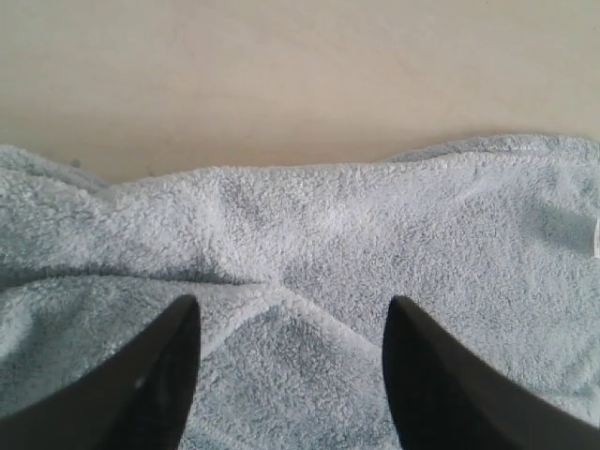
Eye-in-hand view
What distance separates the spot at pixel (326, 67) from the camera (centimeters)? Approx. 30.2 cm.
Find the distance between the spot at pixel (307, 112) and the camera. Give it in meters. Approx. 0.294 m.
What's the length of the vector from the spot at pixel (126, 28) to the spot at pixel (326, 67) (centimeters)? Approx. 12.2 cm.
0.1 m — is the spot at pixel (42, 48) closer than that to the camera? No.
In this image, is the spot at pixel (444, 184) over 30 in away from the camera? No.
